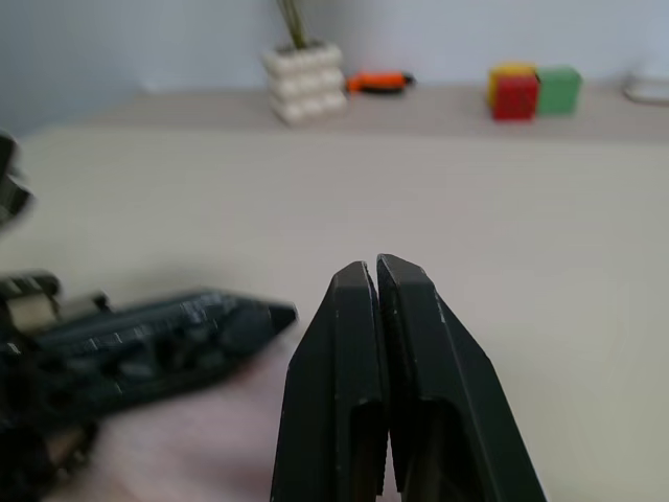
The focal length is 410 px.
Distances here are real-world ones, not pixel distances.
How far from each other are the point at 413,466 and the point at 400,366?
1.6cm

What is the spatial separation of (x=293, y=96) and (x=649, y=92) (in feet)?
1.29

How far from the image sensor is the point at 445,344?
65 mm

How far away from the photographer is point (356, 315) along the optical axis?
7.1 cm

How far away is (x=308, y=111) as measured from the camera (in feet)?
1.74

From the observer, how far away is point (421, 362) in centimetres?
6.2

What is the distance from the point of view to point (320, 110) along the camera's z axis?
1.755ft

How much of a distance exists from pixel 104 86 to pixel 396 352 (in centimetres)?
95.0

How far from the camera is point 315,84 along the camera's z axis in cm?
51.5

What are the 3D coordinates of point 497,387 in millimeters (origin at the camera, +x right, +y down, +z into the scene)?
(25, 21, 63)

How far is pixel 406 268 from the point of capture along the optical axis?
8.5cm

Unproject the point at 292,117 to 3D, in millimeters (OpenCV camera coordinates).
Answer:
(-48, -164, 527)

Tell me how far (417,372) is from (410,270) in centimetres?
2.7

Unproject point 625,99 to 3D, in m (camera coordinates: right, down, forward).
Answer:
(0.319, -0.159, 0.446)

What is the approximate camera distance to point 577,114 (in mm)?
433

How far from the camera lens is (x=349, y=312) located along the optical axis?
2.82 inches
